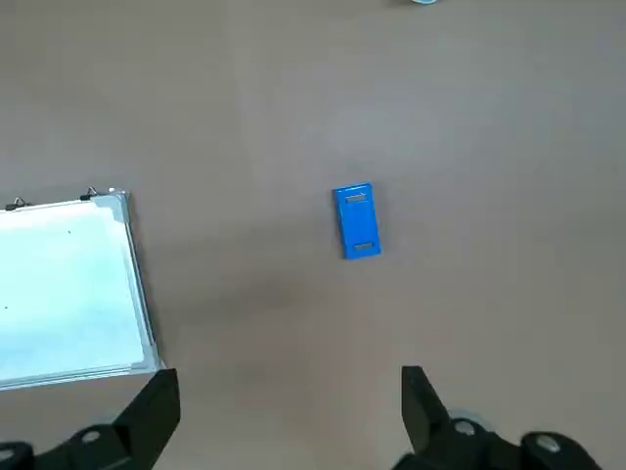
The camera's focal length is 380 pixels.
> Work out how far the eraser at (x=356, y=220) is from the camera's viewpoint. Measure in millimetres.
It's roughly 564 millimetres from the lens.
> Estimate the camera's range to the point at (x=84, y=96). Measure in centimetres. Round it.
Around 57 centimetres.
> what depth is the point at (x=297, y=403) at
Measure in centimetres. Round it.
About 64 centimetres.
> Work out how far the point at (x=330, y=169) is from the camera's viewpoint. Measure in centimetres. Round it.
It's roughly 58 centimetres from the lens.
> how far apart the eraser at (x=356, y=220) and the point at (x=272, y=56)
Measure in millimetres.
About 272 millimetres.
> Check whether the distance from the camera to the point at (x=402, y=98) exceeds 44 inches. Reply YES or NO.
NO
